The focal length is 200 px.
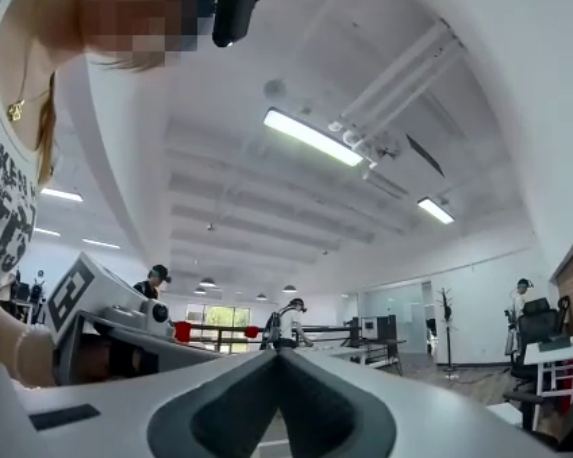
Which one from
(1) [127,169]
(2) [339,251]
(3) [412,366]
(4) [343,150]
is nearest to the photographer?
(1) [127,169]

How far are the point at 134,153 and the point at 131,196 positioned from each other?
513 mm

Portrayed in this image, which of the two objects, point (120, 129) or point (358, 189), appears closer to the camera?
point (120, 129)

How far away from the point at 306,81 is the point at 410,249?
4.661 m

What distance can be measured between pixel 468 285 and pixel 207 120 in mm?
5544

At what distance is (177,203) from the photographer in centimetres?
443.9

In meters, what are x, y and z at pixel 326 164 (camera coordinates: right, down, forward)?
(0.636, -1.042, 3.192)

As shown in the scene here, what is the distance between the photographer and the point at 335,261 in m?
6.483

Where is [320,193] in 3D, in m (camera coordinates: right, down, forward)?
(0.661, -0.680, 3.885)

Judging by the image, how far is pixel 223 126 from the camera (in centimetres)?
247.1

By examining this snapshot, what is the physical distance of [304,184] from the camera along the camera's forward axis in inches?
143.50

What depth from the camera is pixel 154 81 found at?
156.3 centimetres

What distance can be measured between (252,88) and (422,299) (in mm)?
5445

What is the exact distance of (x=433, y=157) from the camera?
2.543 meters

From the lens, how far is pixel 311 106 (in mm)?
2075

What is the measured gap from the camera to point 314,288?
5.805 meters

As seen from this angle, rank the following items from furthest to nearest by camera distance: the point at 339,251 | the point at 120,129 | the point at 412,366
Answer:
1. the point at 339,251
2. the point at 412,366
3. the point at 120,129

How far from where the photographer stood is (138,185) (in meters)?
2.129

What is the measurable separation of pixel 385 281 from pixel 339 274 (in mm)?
1499

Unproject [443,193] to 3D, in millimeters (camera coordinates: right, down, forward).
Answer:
(2672, -647, 2996)

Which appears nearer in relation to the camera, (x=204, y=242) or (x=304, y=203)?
(x=304, y=203)

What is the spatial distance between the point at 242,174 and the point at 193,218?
209.8 cm

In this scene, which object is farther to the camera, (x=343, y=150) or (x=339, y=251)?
(x=339, y=251)
